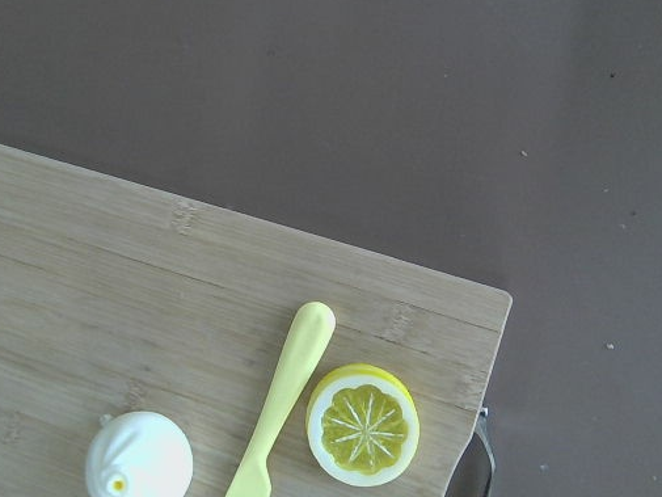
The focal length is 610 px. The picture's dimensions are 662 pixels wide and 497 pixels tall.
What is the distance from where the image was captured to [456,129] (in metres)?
0.33

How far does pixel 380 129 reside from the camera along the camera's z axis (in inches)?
13.41

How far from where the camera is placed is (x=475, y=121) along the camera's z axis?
1.090ft

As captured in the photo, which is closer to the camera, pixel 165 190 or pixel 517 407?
pixel 517 407

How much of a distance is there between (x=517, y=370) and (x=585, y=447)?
0.05 meters

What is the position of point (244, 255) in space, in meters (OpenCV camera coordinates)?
(-0.049, 0.004, 0.343)

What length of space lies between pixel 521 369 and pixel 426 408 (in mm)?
56

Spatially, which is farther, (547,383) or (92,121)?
(92,121)

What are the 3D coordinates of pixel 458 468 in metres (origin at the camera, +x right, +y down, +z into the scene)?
(0.070, 0.122, 0.343)

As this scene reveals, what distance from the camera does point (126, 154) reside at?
0.37m

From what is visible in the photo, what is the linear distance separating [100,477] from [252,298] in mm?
124

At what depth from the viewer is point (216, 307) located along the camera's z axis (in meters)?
0.35

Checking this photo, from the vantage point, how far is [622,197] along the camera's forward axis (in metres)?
0.32

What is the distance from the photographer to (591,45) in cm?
32.0

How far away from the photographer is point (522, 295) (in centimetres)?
33.4

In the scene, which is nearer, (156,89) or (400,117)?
(400,117)

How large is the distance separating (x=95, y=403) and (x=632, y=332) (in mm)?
307

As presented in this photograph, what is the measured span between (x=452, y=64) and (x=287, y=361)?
0.19 metres

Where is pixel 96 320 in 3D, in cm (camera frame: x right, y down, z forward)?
(-14.0, 4.3, 36.0)

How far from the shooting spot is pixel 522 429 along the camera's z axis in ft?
1.11

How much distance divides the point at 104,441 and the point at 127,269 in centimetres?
9.5
